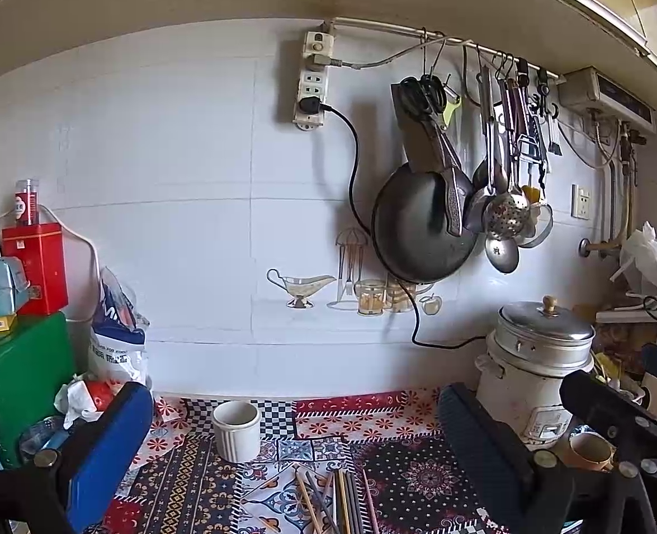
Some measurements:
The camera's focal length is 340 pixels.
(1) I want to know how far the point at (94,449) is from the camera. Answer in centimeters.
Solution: I'd estimate 6.6 cm.
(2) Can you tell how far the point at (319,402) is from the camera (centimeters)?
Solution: Approximately 71.7 cm.
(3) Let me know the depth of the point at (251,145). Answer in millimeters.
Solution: About 611 mm from the camera.
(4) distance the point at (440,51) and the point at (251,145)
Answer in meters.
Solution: Estimated: 0.424 m.
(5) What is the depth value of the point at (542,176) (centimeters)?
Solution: Roughly 59.7 cm.
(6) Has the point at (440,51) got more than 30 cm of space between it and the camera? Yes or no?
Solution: yes
